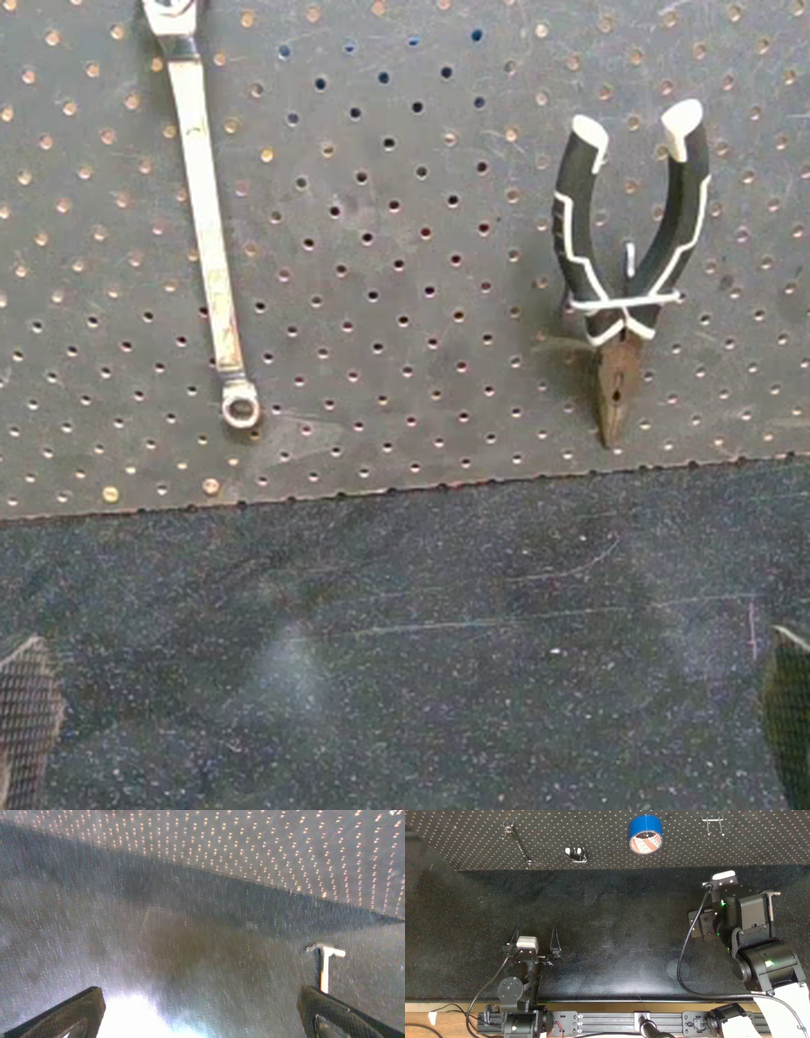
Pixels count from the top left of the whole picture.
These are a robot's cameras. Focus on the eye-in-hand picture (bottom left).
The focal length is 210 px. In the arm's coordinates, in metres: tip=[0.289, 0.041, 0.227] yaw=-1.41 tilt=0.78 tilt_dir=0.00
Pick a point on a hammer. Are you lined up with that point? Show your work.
Hammer: pixel (323, 965)
Where the gripper would land if lowered vertically: (179, 985)
Gap right in the picture ≈ 0.244 m
Gap up in the picture ≈ 0.037 m
Picture right, in the arm's axes = (cos(yaw), sin(yaw)) = (cos(-1.41), sin(-1.41)) = (0.160, -0.987)
Picture up, in the arm's axes = (-sin(yaw), cos(yaw)) = (0.987, 0.160)
Move = gap right · picture right + gap up · picture up = 0.244 · (0.160, -0.987) + 0.037 · (0.987, 0.160) = (0.076, -0.235) m
New position = tip + move = (0.289, 0.041) + (0.076, -0.235) = (0.365, -0.194) m
Length of the move = √(0.076² + (-0.235)²) = 0.247 m
Lined up (within 0.02 m)? 0.247 ≥ 0.02, so no
